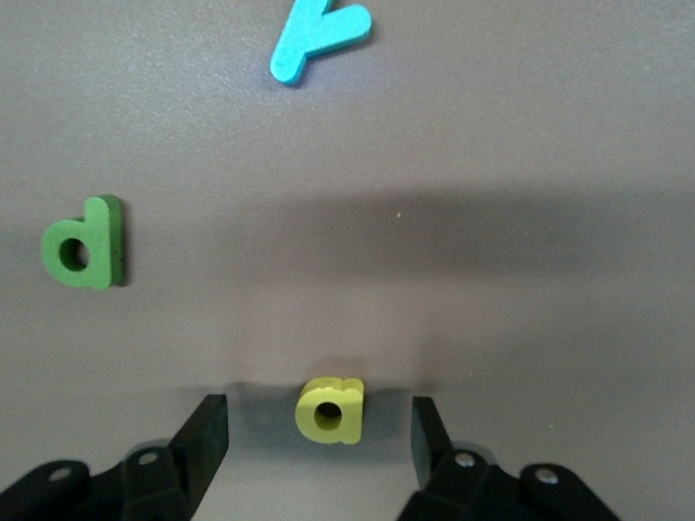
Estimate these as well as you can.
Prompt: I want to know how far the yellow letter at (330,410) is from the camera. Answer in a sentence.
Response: The depth of the yellow letter at (330,410) is 0.162 meters.

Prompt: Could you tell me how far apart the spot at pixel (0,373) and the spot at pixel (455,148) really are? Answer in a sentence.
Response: The distance from the spot at pixel (0,373) to the spot at pixel (455,148) is 0.191 meters.

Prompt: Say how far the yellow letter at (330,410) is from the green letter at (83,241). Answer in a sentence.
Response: The segment joining the yellow letter at (330,410) and the green letter at (83,241) has a length of 0.107 meters.

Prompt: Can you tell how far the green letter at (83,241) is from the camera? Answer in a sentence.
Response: The range from the camera to the green letter at (83,241) is 0.141 meters.

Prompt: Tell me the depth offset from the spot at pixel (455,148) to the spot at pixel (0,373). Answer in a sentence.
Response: In this image, the spot at pixel (0,373) is behind the spot at pixel (455,148) by roughly 0.027 meters.

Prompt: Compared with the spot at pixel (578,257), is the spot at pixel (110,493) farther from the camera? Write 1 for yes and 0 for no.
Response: 0

